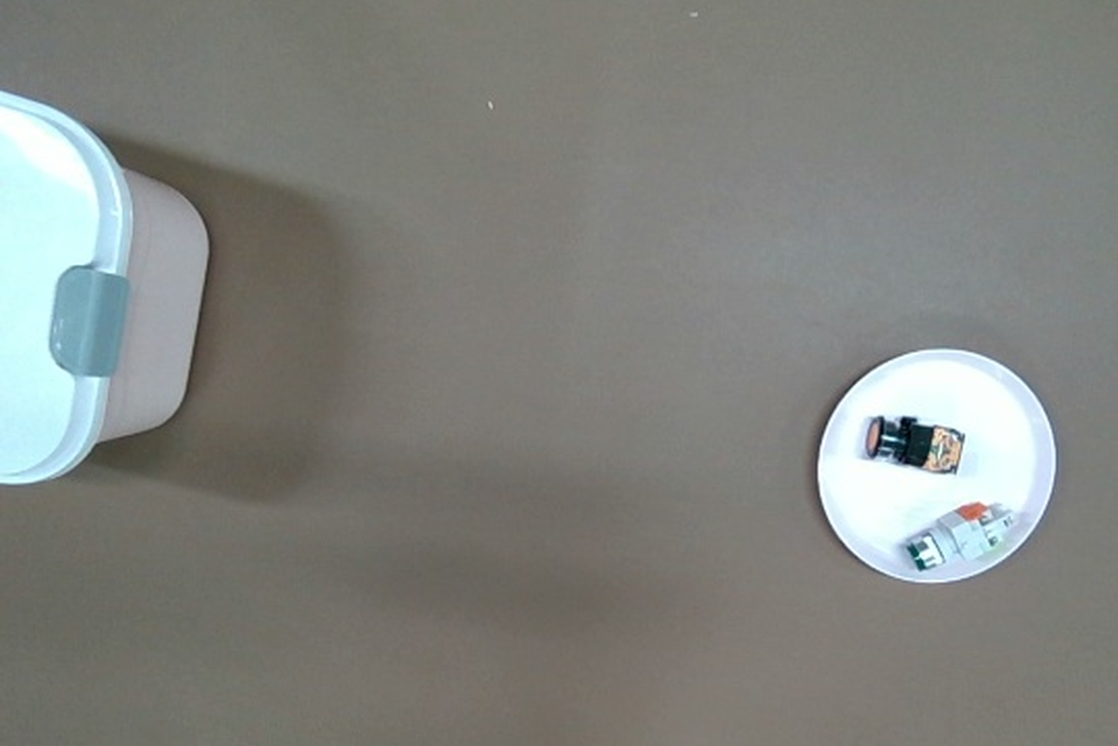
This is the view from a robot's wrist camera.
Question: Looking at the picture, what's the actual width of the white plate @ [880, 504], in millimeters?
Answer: 186 millimeters.

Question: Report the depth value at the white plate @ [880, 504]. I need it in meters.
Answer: 0.646 meters.

